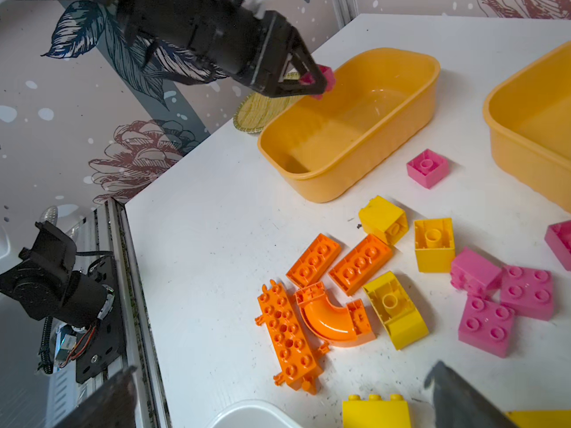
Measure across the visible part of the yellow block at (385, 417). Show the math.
Actual size ≈ 4.8 cm
Opposite edges: (342, 417), (410, 417)
Size in pixels = 410 − 342 = 68 px
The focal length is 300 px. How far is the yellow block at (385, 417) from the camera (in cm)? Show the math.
Distance from the camera = focal length × actual size ÷ size in pixels = 300 × 4.8 ÷ 68 = 21.2 cm
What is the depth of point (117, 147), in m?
0.662
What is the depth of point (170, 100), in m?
0.673
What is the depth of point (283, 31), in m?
0.276
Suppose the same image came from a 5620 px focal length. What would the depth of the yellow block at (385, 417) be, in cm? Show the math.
Distance from the camera = focal length × actual size ÷ size in pixels = 5620 × 4.8 ÷ 68 = 396.7 cm
